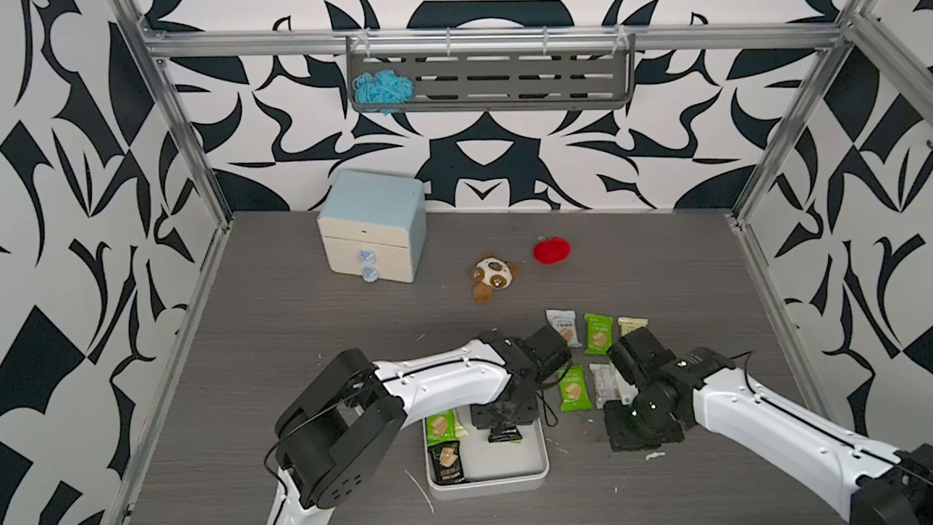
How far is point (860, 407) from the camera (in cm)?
92.4
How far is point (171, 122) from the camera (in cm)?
104.4
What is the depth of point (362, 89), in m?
0.922
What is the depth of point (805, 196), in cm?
105.3
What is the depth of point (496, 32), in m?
0.928
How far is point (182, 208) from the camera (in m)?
1.103
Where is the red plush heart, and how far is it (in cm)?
(554, 250), 113.7 cm
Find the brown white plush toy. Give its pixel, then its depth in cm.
(492, 272), 108.2 cm
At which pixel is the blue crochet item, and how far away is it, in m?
(386, 89), 0.921 m
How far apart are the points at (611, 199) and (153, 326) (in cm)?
97.3
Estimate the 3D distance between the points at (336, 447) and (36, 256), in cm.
53.6
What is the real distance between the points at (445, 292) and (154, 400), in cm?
57.2
